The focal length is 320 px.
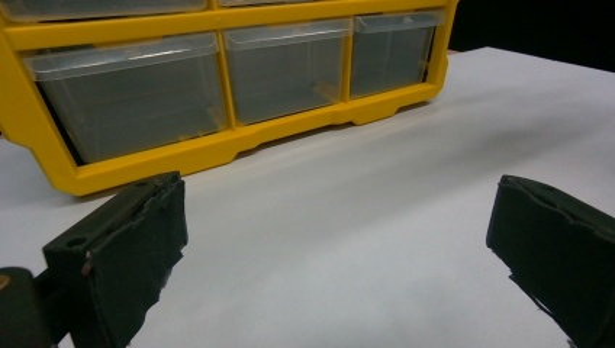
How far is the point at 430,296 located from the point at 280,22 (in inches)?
8.67

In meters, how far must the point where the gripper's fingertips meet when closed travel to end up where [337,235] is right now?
0.098

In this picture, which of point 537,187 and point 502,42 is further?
point 502,42

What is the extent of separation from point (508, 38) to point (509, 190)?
721mm

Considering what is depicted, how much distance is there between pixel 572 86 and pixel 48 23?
0.572 metres

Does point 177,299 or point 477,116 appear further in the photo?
point 477,116

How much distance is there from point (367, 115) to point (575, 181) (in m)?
0.186

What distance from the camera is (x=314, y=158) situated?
28.4 cm

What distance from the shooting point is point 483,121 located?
1.130ft

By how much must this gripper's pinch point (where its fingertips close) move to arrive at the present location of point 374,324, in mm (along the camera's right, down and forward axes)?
(24, 67, 42)

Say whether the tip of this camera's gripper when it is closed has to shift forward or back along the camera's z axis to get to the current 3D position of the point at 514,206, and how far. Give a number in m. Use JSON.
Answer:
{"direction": "back", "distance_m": 0.041}

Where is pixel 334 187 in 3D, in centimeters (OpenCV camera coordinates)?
(2.1, 1.1, 24.8)

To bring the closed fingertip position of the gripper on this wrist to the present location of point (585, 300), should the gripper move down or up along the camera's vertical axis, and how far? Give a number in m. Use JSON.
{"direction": "down", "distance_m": 0.017}

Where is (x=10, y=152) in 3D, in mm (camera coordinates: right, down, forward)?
(-285, -20, 301)

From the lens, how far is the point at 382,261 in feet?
0.613

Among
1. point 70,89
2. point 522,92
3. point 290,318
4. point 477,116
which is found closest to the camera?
point 290,318

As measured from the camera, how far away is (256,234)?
20.7 centimetres

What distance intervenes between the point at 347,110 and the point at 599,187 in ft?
0.706

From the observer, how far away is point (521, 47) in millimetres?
617

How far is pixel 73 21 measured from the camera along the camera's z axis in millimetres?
192

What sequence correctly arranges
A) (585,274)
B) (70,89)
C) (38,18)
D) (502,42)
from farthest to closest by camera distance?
(502,42), (70,89), (38,18), (585,274)

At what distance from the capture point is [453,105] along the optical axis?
0.382 meters

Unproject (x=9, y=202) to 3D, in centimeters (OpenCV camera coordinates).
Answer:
(-22.7, 2.1, 23.8)

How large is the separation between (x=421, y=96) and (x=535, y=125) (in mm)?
122

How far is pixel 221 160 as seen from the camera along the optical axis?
0.902 feet

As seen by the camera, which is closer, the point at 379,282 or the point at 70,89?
the point at 379,282

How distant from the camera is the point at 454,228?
209 mm
